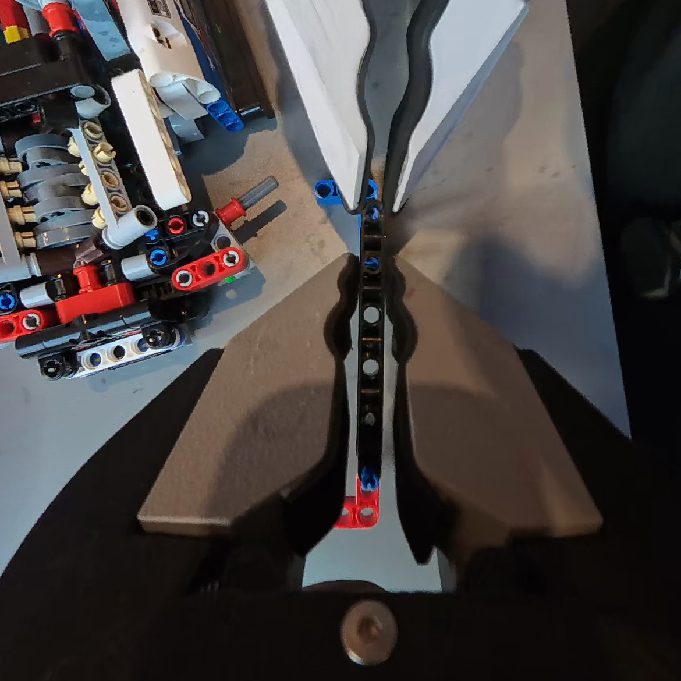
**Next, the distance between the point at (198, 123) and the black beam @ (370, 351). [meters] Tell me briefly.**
Around 0.103m, point to point.

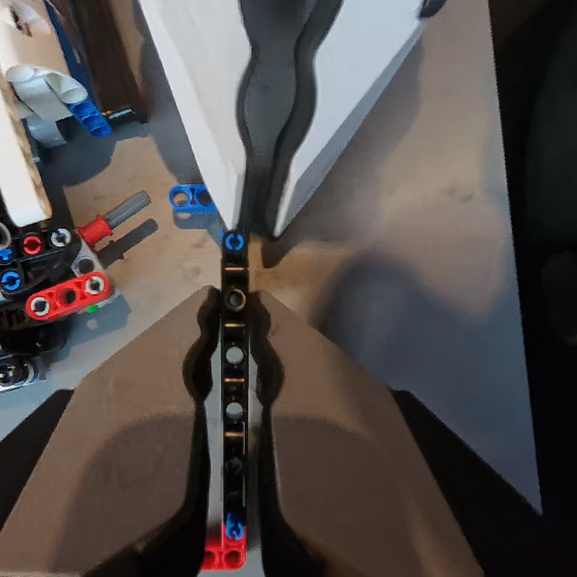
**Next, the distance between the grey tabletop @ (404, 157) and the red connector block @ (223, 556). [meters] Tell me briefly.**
Around 0.142m, point to point.

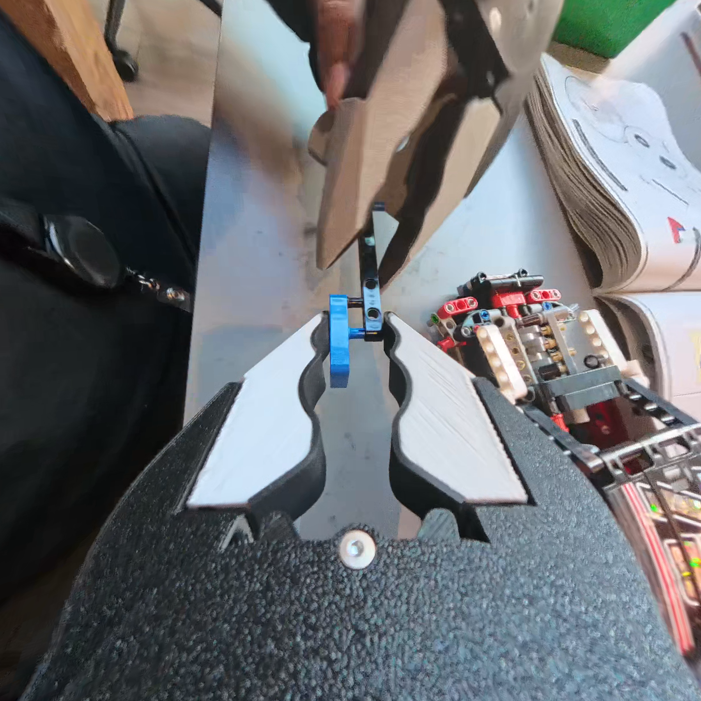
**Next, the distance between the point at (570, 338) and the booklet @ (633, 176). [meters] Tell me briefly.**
Around 0.171m, point to point.

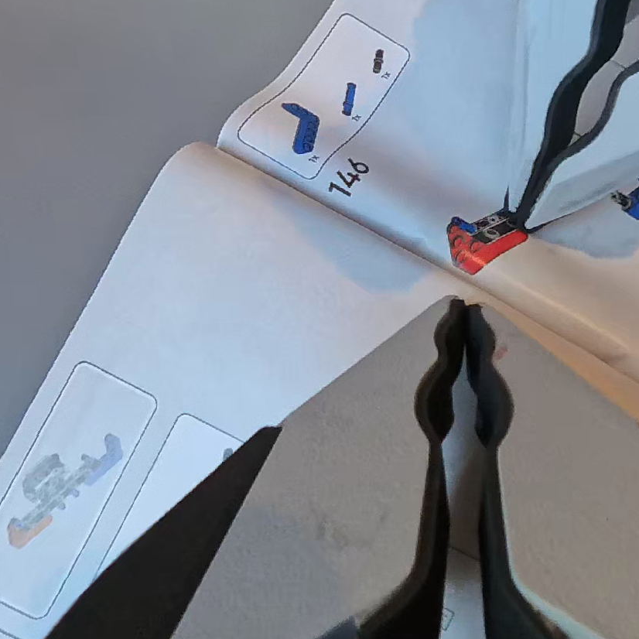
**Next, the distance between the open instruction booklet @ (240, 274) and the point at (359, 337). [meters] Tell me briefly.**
Around 0.033m, point to point.

